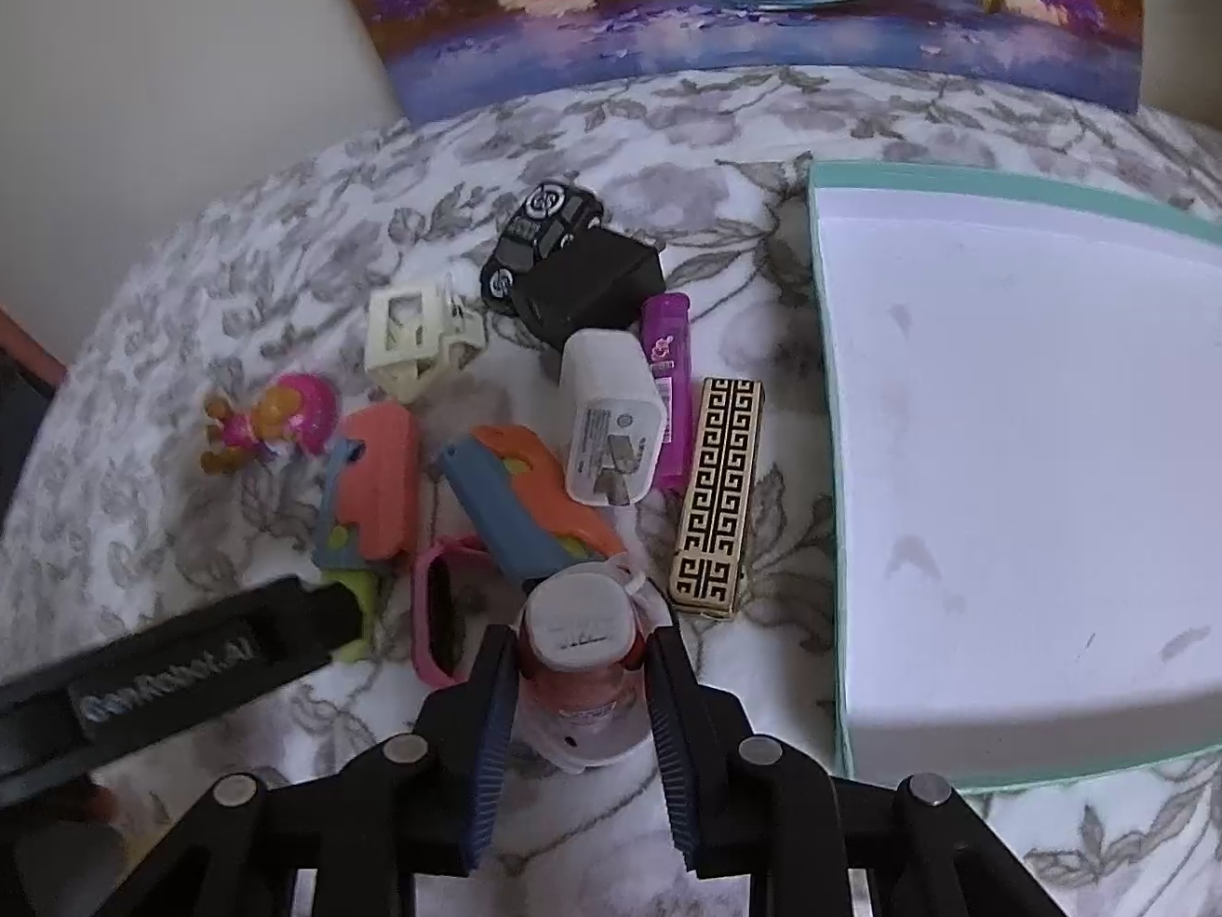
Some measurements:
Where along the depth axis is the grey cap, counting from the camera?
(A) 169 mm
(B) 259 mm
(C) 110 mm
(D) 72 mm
C
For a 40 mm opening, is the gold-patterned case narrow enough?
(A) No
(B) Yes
B
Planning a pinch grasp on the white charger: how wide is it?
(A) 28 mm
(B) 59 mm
A
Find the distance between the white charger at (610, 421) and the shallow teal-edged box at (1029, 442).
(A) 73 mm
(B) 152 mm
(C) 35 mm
B
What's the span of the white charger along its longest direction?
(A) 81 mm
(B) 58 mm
B
